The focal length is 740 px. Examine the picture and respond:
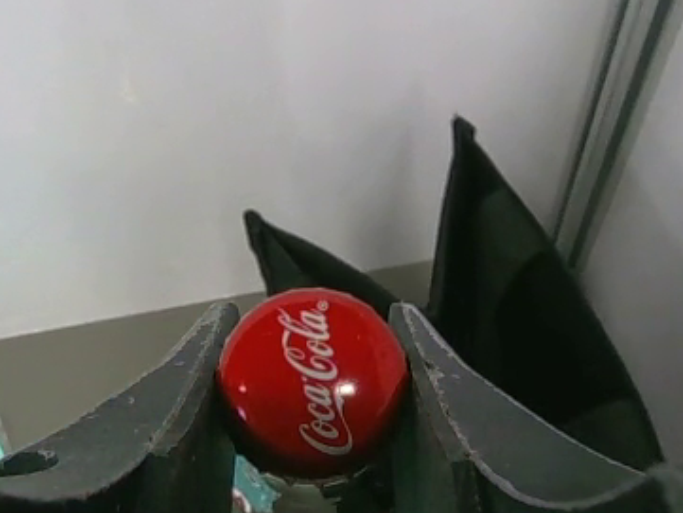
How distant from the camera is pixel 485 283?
379 millimetres

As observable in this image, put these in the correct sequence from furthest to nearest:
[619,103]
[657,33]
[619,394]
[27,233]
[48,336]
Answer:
1. [48,336]
2. [27,233]
3. [619,103]
4. [657,33]
5. [619,394]

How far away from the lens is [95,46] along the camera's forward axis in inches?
15.29

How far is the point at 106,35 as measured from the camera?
38.2cm

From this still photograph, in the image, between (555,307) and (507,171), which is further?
(507,171)

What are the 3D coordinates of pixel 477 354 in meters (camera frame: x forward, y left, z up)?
(0.379, -0.069, -0.050)

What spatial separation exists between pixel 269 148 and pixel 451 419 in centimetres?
41.0

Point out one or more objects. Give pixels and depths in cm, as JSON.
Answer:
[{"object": "canvas bag", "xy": [507, 309], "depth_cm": 37.6}, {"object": "Coca-Cola bottle", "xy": [315, 392], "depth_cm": 9.9}]

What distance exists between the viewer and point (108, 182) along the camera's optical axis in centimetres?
48.7

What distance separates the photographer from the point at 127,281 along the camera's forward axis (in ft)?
1.962

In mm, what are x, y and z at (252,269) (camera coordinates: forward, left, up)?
(616, 74, -11)

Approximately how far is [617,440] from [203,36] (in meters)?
0.290

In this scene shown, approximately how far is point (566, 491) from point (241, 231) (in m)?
0.539

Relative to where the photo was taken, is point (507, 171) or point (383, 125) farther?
point (507, 171)

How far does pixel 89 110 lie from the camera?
0.428 m

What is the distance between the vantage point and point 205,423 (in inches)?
3.70

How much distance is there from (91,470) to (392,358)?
0.051 meters

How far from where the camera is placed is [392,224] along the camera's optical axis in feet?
1.930
